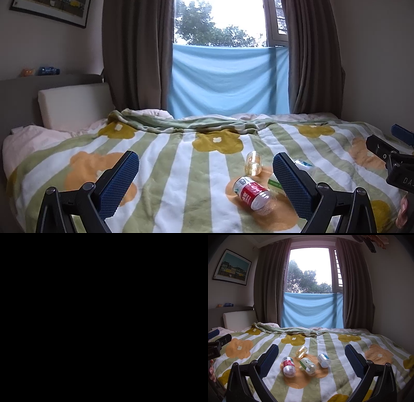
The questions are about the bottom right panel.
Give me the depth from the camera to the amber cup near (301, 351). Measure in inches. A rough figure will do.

Roughly 20 in

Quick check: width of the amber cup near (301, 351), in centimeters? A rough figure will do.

Roughly 6 cm

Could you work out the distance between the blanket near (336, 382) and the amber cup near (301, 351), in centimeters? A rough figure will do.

Roughly 30 cm

